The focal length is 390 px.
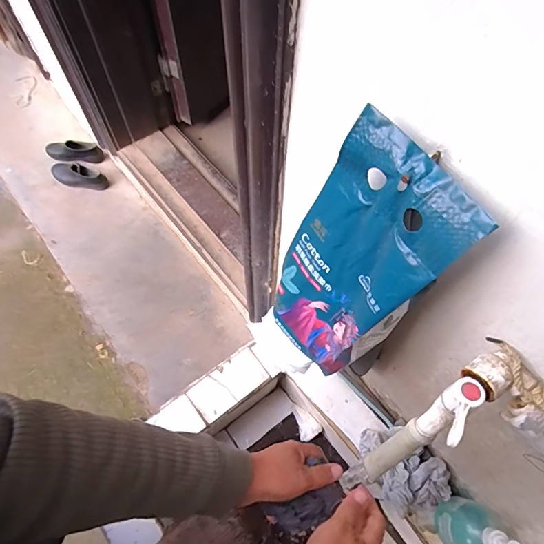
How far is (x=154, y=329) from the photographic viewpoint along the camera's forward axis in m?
1.319

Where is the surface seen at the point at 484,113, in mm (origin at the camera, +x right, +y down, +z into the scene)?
(151, -113, 276)

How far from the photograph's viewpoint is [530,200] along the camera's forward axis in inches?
11.07

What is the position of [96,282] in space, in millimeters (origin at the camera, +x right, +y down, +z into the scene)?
(-638, 39, 1409)

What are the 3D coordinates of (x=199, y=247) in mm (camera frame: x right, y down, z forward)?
(-254, -86, 1356)

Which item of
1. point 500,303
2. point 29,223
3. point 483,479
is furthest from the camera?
point 29,223

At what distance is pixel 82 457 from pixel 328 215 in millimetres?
306

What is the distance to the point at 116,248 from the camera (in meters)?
1.484

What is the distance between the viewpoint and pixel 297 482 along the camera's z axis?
44.4 centimetres

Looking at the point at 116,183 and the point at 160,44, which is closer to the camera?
the point at 160,44

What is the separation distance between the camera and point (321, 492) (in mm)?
476

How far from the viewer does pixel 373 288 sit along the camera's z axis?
37.1cm

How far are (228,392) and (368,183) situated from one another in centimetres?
53.6

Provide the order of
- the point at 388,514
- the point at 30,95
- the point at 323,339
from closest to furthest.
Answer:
the point at 323,339
the point at 388,514
the point at 30,95

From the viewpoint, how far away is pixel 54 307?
1.436m

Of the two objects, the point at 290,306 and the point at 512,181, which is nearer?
the point at 512,181

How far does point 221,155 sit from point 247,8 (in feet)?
3.986

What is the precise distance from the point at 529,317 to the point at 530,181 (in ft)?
0.430

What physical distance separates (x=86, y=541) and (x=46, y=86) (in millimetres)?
1722

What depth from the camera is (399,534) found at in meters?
0.758

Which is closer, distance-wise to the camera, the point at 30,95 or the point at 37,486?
the point at 37,486

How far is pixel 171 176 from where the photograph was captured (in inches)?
56.74

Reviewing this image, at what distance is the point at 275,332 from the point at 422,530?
0.423 meters
